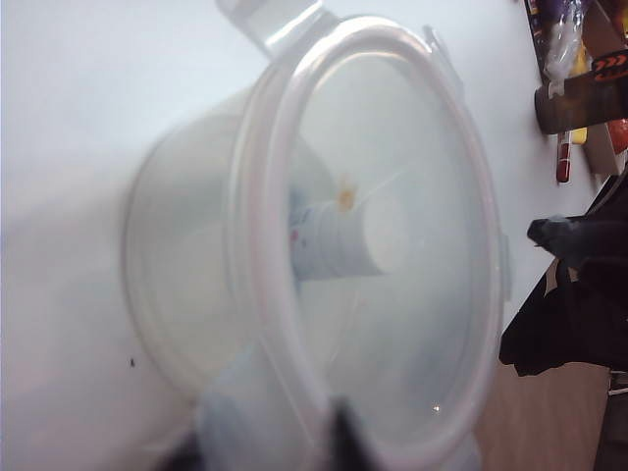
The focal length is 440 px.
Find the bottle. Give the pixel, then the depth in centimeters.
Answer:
(339, 246), 17.2 centimeters

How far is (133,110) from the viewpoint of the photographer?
0.169m

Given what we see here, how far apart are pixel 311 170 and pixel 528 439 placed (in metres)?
2.787

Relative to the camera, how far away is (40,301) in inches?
5.48

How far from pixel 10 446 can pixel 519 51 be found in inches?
26.67

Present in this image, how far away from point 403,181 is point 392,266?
64 mm

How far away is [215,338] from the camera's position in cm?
18.6

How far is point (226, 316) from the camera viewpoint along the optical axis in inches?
7.54

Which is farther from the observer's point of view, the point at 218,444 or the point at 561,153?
the point at 561,153

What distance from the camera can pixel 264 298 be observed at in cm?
10.5

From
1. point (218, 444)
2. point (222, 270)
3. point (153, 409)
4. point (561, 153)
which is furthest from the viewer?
point (561, 153)

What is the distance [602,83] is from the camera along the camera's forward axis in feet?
1.920

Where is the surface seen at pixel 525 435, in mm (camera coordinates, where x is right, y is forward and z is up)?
(1114, 2458, -1090)

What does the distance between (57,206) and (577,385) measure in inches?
156.89

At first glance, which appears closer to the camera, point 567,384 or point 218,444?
point 218,444

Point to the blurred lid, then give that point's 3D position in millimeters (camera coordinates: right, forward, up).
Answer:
[257, 276], at (-15, 105, -9)

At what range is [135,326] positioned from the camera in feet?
0.530

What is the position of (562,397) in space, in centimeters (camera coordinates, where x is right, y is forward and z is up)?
(164.0, 305.5, -110.0)

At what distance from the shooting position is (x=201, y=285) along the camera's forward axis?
7.21 inches
